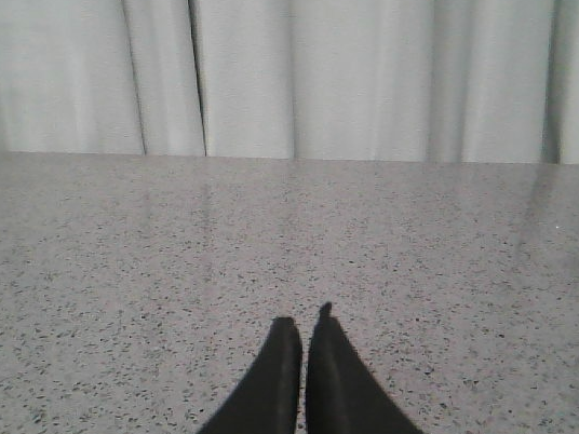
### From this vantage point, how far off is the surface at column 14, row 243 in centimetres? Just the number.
42

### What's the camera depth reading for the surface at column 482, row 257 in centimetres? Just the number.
39

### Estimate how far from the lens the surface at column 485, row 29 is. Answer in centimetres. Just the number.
56

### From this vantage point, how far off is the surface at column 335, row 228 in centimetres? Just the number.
44

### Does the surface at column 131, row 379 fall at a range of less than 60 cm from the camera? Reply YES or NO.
YES.

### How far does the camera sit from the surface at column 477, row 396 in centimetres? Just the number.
25

